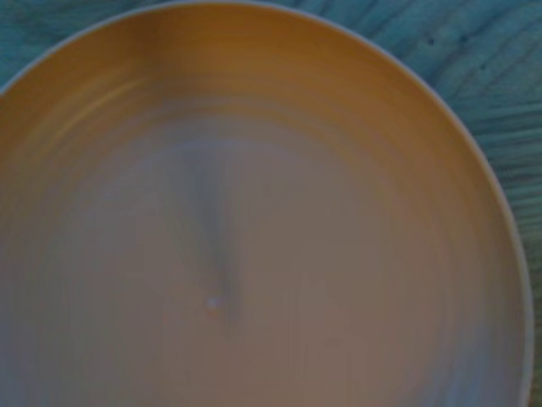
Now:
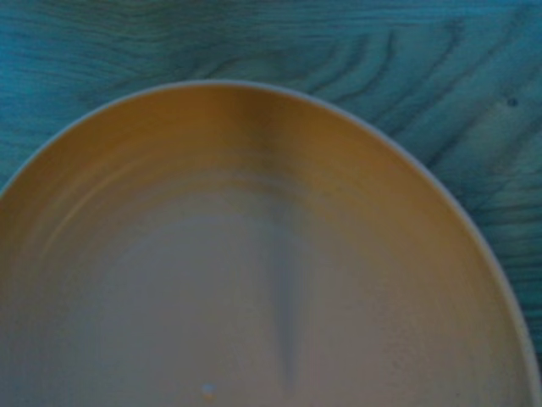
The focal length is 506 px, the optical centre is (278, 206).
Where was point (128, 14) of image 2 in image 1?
out of view
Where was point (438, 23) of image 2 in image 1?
out of view
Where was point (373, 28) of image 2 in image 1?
out of view
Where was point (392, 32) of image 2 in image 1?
out of view
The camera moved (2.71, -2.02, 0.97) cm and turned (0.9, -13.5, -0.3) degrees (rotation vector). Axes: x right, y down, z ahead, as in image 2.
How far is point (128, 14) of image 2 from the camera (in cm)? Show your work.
Match in image 1: out of view, so can't triangulate
Depth by eye ~ 24.2 cm
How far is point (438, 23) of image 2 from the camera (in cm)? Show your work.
Match in image 1: out of view, so can't triangulate
Depth by eye ~ 19.7 cm
